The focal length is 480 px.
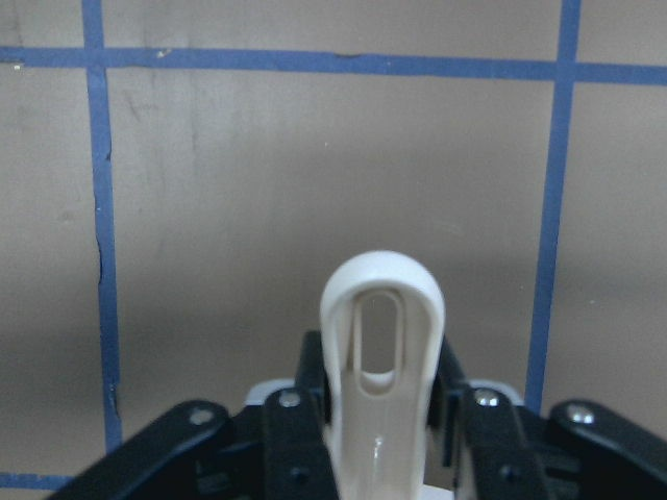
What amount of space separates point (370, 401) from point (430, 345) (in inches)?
1.24

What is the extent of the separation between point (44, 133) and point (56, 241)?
0.06 meters

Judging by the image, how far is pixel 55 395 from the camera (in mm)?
274

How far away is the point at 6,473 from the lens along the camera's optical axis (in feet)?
0.91

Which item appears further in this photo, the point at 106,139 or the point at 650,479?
the point at 106,139

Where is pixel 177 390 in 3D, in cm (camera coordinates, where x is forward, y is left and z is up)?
(27.3, 9.1, -8.0)

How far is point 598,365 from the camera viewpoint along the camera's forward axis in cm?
27.0

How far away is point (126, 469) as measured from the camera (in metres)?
0.09

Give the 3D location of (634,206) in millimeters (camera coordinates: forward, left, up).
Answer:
(259, -160, 23)

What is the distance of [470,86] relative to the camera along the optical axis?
0.834 feet

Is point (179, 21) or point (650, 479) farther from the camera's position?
point (179, 21)

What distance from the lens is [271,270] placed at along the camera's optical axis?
265 mm

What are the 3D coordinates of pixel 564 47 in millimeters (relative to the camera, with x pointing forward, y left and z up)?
(251, -118, 105)

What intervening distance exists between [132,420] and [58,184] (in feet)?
0.45

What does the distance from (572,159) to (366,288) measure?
0.18 meters

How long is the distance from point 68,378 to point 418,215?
8.56 inches

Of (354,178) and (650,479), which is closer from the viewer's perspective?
(650,479)

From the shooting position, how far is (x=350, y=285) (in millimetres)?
131

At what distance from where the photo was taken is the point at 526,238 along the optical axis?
0.26 metres

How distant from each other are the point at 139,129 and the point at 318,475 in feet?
0.75

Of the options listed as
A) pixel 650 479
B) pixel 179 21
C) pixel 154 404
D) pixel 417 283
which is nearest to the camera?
pixel 650 479

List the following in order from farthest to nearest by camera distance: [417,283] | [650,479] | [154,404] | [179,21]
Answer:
[154,404] → [179,21] → [417,283] → [650,479]

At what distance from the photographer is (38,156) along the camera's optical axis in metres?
0.26
